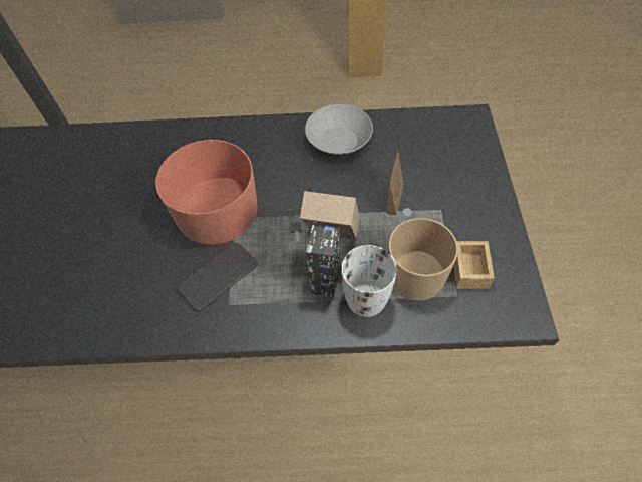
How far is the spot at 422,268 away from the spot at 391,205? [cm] 14.5
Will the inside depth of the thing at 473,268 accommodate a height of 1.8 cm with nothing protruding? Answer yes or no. Yes
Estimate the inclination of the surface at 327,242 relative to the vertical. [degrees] 90
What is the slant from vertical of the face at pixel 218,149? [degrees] 3
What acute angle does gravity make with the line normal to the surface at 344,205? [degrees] 26
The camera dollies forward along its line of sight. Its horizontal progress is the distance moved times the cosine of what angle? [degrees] 57
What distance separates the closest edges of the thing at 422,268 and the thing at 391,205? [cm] 8.8
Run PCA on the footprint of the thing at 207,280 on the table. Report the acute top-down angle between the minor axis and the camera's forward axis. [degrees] 43
